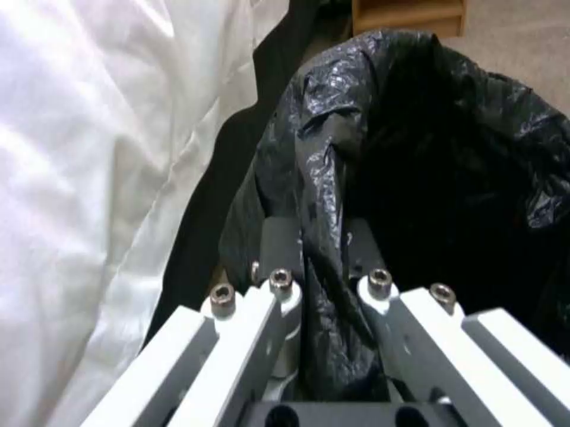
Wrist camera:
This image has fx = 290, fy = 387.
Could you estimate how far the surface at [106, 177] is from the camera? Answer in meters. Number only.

0.170

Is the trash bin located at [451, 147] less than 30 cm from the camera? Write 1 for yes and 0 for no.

1

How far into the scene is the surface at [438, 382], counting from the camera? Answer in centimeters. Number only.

7.3

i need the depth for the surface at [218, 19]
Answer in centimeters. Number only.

25.1

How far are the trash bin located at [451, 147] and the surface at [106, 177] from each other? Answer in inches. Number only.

8.1

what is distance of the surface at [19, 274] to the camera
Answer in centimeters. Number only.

12.7

